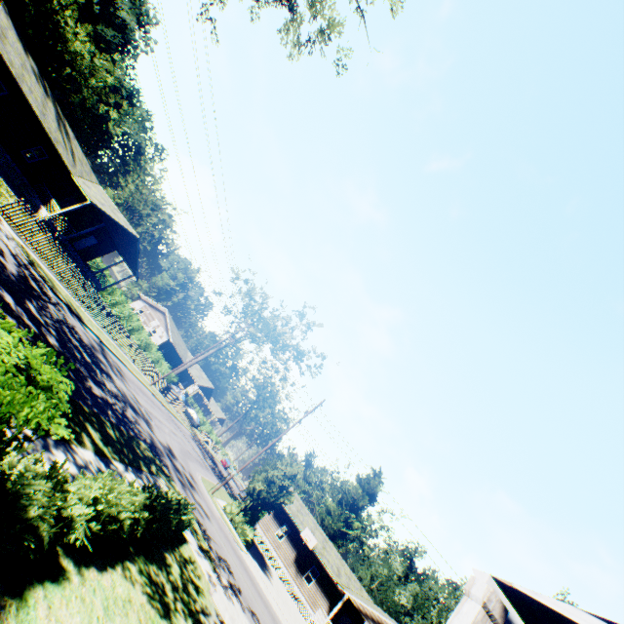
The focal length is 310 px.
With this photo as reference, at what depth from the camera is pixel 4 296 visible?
9414 millimetres

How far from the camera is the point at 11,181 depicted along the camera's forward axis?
1070 inches

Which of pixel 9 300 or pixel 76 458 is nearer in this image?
pixel 76 458

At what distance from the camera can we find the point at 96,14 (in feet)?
186

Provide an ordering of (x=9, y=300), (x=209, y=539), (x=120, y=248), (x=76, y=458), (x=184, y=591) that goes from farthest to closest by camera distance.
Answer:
(x=120, y=248) → (x=209, y=539) → (x=9, y=300) → (x=184, y=591) → (x=76, y=458)

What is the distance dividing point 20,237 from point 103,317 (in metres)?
8.63

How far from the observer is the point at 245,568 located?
1877 centimetres

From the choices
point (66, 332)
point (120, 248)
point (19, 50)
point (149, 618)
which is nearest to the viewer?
point (149, 618)

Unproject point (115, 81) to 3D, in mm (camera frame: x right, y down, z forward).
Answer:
(-29772, -34944, 47281)

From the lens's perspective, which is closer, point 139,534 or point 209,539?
point 139,534

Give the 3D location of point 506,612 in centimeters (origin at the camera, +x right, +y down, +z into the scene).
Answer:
(208, 322, 334)

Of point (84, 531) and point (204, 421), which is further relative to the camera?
point (204, 421)

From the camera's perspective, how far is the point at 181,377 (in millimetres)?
63000

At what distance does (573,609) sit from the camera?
282cm

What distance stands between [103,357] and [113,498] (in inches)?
573

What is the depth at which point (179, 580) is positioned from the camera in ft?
28.7

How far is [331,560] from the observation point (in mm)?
35062

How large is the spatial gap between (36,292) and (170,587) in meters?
12.2

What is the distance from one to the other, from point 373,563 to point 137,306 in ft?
257

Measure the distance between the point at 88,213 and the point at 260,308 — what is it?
24.9 meters

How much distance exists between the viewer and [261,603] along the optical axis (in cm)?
1720

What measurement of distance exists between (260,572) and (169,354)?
3937 centimetres

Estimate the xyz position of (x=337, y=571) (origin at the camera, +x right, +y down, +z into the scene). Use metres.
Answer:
(2.84, 28.55, 34.28)
